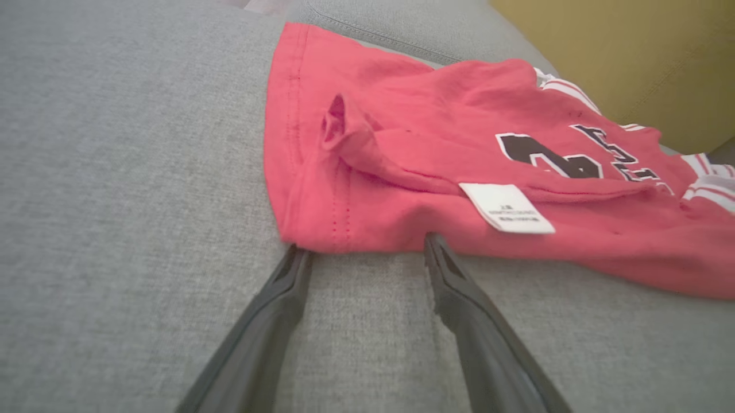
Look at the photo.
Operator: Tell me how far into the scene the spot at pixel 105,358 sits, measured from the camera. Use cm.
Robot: about 6.9 cm
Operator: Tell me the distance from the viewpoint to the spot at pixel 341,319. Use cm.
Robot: about 9.0 cm
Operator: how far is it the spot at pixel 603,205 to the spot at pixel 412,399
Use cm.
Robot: about 14.5 cm
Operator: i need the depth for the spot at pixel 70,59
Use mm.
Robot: about 133 mm
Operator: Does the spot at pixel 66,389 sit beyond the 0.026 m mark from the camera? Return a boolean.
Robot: true
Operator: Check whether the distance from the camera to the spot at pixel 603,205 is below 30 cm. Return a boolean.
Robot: true
